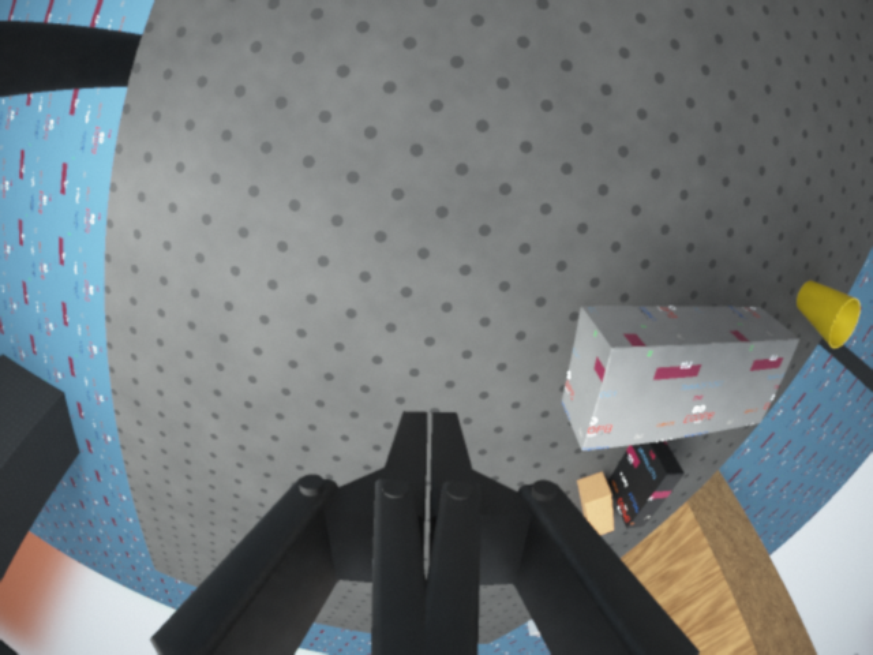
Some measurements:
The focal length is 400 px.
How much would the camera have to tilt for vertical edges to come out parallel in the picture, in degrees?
61
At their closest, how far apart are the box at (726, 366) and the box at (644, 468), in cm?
4.0
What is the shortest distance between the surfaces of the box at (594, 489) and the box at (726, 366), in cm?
10.4
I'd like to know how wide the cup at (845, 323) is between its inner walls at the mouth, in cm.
5.1
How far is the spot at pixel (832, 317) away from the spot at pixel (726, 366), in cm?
14.4
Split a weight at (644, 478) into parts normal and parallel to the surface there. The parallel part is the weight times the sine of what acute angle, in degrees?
90
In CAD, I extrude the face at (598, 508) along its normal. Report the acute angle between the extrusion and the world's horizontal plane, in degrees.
89
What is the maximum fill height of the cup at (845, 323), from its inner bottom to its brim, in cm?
5.8
